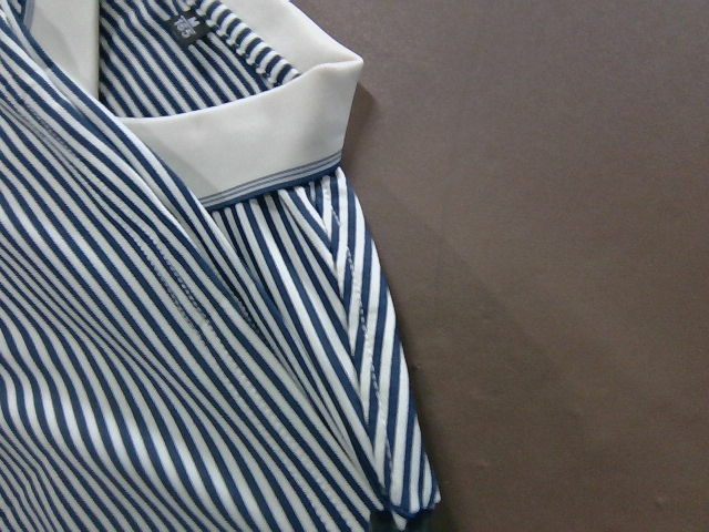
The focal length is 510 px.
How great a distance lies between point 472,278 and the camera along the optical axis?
0.188 m

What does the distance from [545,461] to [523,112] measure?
0.125 metres

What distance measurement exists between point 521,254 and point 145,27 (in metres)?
0.188

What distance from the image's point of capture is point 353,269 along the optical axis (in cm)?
18.9

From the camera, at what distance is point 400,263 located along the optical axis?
194 mm

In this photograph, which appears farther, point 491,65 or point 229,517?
point 491,65

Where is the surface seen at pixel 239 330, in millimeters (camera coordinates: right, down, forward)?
(-42, 24, 186)

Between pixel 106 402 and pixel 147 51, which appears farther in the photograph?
pixel 147 51

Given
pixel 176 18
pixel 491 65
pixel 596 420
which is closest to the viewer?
pixel 596 420

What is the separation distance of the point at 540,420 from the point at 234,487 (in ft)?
0.354

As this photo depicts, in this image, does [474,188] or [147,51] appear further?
[147,51]

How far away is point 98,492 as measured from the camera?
0.617 feet

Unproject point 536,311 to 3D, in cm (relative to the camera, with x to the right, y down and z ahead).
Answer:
(6.4, 1.7, 18.2)

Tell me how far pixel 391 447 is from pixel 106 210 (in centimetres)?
13.8

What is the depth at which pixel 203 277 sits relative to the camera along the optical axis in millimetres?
190

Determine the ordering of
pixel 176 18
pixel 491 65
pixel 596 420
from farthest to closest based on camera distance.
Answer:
1. pixel 176 18
2. pixel 491 65
3. pixel 596 420

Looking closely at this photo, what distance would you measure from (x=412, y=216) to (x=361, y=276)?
3.1 cm

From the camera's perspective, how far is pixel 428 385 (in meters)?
0.186

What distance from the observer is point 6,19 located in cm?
23.0

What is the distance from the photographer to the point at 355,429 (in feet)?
0.563

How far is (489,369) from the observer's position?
182mm

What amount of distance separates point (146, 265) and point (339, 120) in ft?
0.300

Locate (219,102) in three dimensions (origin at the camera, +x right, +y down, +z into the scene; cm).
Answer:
(-5.7, -6.7, 21.3)
